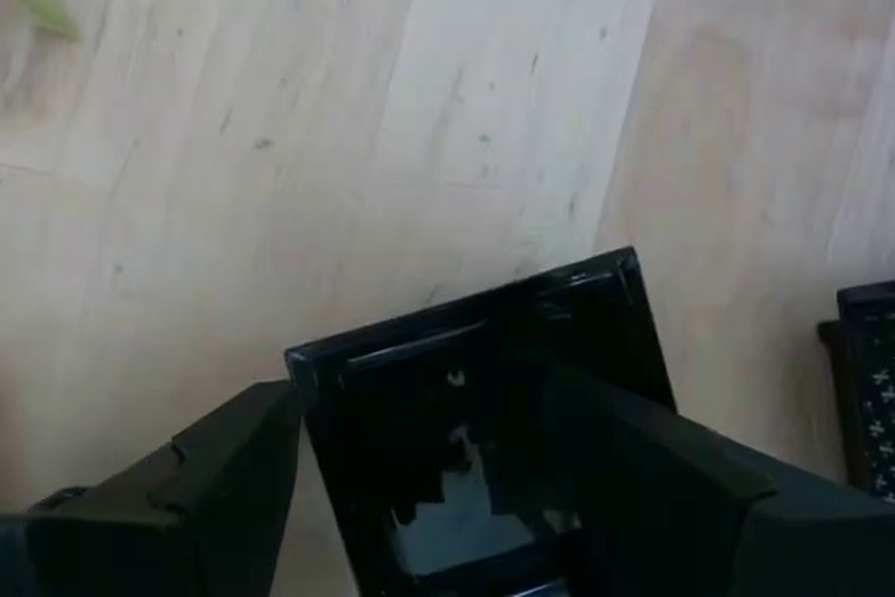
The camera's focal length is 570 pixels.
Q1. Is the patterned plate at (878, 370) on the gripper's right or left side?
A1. right

